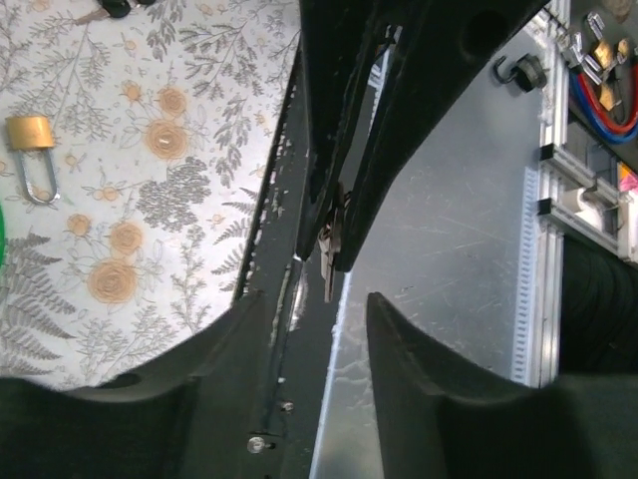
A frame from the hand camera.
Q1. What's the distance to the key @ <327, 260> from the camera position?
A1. 5.3 in.

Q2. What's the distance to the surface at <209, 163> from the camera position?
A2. 17.6 in.

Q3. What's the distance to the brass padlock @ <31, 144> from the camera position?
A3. 13.9 in.

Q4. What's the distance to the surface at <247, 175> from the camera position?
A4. 18.5 in.

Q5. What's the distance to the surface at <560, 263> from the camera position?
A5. 31.0 in.

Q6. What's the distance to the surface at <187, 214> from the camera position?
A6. 16.8 in.

